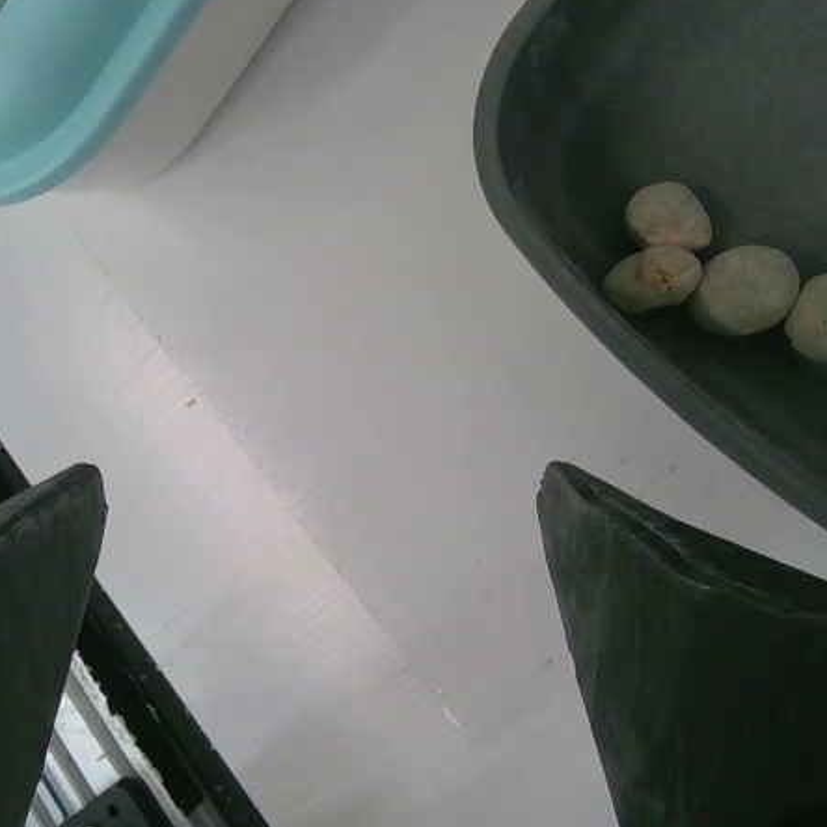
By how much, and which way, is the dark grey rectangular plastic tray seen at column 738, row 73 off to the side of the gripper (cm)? right: 15.9
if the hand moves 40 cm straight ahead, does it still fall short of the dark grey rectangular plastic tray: No.
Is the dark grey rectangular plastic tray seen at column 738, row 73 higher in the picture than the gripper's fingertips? Yes.
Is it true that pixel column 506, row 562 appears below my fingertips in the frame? Yes.
